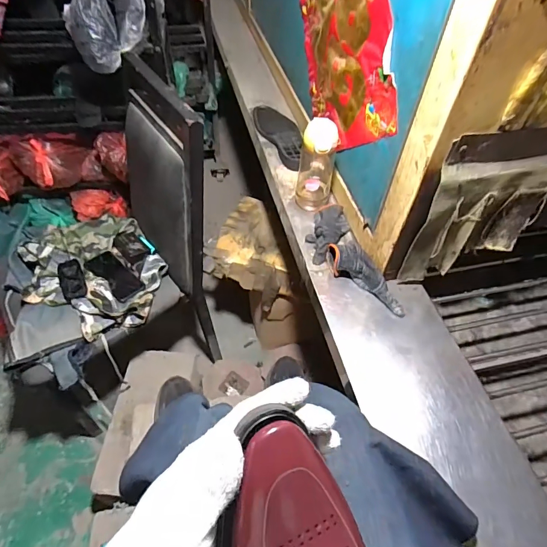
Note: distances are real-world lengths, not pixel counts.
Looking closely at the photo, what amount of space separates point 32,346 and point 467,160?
0.930 meters

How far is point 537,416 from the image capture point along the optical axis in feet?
2.480

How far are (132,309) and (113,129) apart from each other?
0.763 metres

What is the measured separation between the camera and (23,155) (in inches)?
53.15

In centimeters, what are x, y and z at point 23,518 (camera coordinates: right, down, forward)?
(-69.8, 68.3, 107.3)

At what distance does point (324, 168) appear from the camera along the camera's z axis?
819 millimetres

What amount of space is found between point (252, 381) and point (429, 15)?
1.080 m

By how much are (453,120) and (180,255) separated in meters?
0.695

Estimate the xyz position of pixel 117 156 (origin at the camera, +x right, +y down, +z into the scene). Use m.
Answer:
(-0.535, -0.401, 1.323)

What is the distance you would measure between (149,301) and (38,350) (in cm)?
26.6

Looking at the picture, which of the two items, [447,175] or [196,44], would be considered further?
[196,44]

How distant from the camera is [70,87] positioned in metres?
1.639

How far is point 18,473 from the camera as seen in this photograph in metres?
1.140

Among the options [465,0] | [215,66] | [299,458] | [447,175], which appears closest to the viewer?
[299,458]

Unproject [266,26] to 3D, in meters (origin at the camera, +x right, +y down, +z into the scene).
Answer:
(-0.024, -0.843, 1.315)

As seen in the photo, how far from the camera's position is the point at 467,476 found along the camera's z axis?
1.789ft

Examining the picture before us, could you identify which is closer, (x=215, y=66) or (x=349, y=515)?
(x=349, y=515)

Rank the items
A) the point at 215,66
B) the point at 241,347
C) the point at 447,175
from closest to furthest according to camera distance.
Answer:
the point at 447,175 < the point at 241,347 < the point at 215,66

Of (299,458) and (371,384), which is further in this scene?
(371,384)

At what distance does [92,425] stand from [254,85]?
1.174 m

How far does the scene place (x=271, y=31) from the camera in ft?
4.287

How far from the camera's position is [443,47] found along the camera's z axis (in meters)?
0.463

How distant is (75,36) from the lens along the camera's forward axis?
3.379 feet
